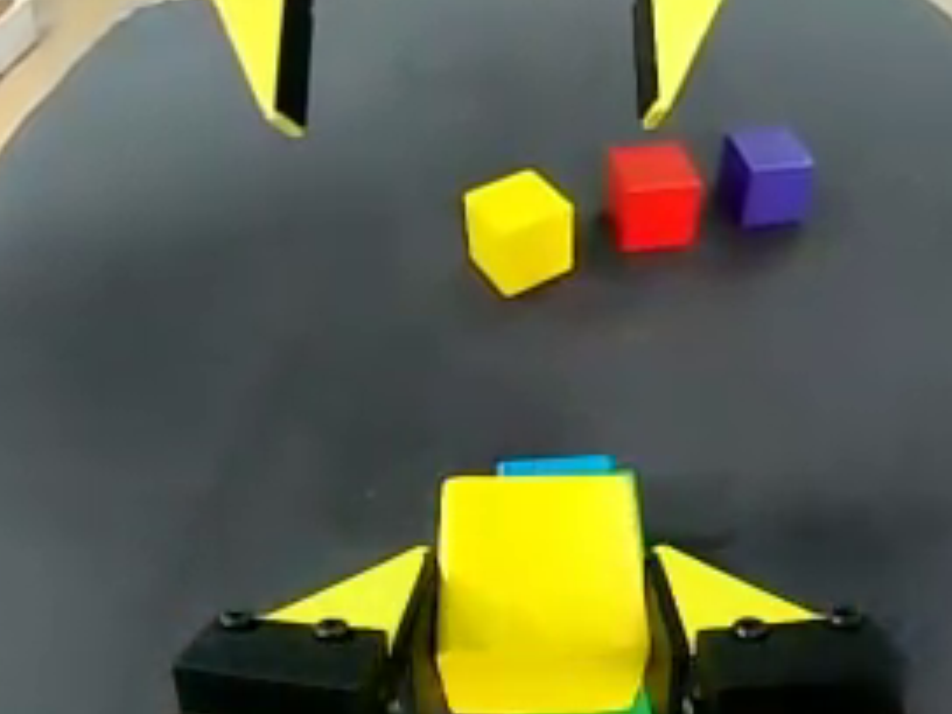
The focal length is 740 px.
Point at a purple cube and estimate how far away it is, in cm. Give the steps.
Pixel: (768, 166)
Opposite edges: (766, 131), (766, 225)
Apparent size = 225 - 131 = 94 px
Real size ~ 4.0 cm
Depth = focal length * real size / apparent size = 740 * 4.0 / 94 = 31.5 cm
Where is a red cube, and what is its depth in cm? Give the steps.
Pixel: (652, 176)
Opposite edges: (610, 197), (701, 197)
Apparent size = 701 - 610 = 91 px
Real size ~ 3.6 cm
Depth = focal length * real size / apparent size = 740 * 3.6 / 91 = 29.3 cm
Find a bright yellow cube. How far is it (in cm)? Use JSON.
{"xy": [540, 561], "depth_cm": 10.4}
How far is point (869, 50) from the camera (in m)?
0.436
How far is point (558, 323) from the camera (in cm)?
26.5
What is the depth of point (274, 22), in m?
0.159
